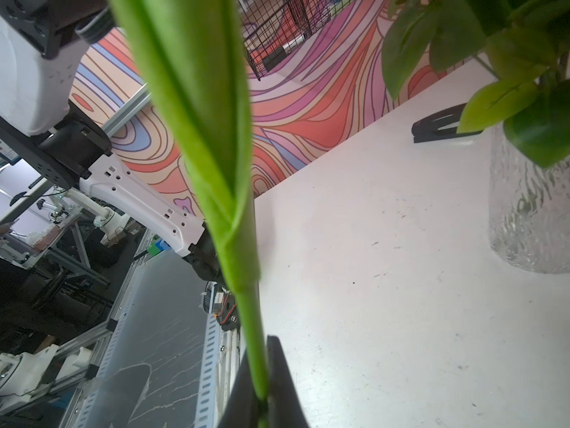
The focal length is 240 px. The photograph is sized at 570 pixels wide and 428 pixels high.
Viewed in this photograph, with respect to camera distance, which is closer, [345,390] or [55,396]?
[345,390]

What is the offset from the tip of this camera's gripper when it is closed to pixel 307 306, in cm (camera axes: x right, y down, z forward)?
(4.4, 9.5, 31.4)

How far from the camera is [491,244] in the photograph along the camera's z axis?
32.6 cm

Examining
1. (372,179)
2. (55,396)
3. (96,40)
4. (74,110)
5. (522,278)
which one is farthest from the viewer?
(55,396)

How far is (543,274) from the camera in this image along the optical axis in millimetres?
289

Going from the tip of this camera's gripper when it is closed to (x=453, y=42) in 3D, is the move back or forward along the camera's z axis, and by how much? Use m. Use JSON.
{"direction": "forward", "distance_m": 0.071}

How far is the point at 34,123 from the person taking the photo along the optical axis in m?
0.271

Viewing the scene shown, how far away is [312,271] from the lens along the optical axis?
447 mm

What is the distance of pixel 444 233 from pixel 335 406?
270mm

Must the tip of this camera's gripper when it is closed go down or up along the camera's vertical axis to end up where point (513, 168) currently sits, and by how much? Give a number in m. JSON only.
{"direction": "up", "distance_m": 0.090}

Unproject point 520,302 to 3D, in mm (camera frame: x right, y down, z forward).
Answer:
(256, 90, 283)

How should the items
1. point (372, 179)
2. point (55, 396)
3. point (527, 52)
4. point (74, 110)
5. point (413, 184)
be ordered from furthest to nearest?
1. point (55, 396)
2. point (372, 179)
3. point (413, 184)
4. point (74, 110)
5. point (527, 52)

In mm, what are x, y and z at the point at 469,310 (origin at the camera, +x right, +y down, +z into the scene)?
(215, 106, 300)

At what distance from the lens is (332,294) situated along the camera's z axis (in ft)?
1.307

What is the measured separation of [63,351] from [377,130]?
1109 millimetres

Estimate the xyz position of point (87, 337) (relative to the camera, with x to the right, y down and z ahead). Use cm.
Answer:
(-59.6, 34.6, 67.5)

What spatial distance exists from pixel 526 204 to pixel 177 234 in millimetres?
450

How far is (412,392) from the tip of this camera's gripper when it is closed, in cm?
27.0

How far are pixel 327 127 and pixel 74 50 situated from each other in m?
0.584

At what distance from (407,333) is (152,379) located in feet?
1.618

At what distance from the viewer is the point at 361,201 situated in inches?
19.59

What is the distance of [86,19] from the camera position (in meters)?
0.186

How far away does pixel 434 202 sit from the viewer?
1.357 feet

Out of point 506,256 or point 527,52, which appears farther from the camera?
point 506,256

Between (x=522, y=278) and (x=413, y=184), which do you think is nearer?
(x=522, y=278)

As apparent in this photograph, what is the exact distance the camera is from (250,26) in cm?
49.7

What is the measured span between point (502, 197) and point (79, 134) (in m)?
0.545
